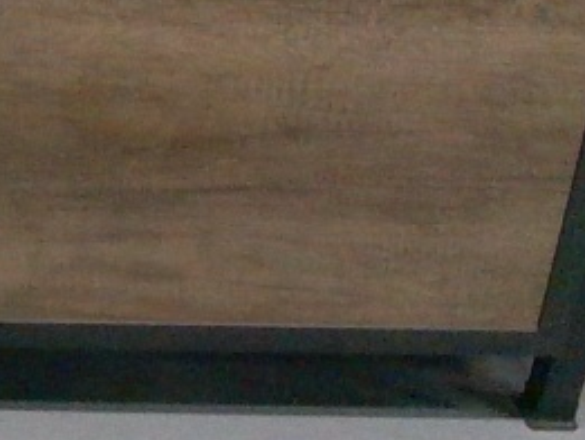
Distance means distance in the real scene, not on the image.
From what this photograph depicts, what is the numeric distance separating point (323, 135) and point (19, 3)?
0.289 meters

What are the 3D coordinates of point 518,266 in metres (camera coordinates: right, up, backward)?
(0.212, -0.047, -0.908)

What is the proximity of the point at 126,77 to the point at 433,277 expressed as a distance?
0.353 metres

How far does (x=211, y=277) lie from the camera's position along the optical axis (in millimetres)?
873

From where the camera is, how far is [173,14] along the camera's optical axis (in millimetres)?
765

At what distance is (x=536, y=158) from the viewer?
33.78 inches

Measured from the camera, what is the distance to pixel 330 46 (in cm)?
79.6

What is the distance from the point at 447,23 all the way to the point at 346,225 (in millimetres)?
197

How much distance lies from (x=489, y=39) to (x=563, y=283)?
258mm

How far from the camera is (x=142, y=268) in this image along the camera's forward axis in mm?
860

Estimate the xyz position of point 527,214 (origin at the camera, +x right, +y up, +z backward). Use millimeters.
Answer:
(212, 2, -883)

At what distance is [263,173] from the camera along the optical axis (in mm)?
837

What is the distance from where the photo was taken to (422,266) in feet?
2.939

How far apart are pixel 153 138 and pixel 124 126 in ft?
0.092

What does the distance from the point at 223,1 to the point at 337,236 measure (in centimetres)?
24.6

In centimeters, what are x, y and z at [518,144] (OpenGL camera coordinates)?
(19.5, 6.4, -85.1)

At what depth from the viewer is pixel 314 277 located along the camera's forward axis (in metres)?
0.886

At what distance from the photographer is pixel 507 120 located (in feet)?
2.758
